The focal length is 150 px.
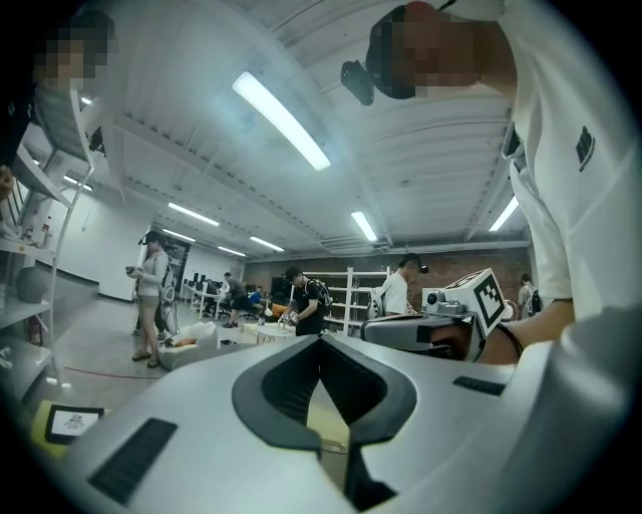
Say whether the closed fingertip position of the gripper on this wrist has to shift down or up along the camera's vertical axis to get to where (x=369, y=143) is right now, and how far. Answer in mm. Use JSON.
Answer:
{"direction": "up", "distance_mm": 1470}

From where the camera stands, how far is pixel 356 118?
128.9 cm

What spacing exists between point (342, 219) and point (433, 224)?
2164 millimetres

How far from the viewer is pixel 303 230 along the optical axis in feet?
12.863

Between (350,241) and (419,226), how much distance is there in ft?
6.185

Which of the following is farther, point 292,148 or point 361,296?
point 361,296

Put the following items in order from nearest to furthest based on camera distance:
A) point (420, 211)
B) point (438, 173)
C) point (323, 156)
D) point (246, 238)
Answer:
point (323, 156) < point (438, 173) < point (420, 211) < point (246, 238)

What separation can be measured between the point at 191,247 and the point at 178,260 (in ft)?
2.473

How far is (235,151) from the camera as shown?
178.1cm

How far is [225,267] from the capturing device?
5132mm

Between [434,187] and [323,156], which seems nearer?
[323,156]

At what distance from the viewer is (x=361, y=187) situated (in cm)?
206.0

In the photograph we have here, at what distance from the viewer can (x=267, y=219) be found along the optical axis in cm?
381.0

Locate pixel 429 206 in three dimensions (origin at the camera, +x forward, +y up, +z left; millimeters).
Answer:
(2460, 990, -2120)

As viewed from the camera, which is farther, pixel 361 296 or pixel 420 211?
pixel 361 296

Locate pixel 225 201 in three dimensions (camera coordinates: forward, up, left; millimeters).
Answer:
(3056, 1303, 2168)

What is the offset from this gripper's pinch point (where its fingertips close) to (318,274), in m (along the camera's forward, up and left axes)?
(4.975, -0.517, 0.039)

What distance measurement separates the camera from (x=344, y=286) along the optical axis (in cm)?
457.5

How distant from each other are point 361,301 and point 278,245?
328.6cm

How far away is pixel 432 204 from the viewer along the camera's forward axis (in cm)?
238.8

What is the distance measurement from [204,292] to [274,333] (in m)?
3.498

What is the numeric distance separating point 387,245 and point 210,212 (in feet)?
16.312

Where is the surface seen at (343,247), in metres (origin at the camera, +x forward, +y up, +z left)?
(4.428, 0.303, -0.712)

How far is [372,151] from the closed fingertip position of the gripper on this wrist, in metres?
2.225

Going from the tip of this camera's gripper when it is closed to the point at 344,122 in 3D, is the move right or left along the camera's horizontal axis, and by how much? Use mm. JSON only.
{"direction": "right", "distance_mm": 273}

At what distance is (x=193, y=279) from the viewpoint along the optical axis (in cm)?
446.6

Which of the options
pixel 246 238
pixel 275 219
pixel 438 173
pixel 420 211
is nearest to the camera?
pixel 438 173
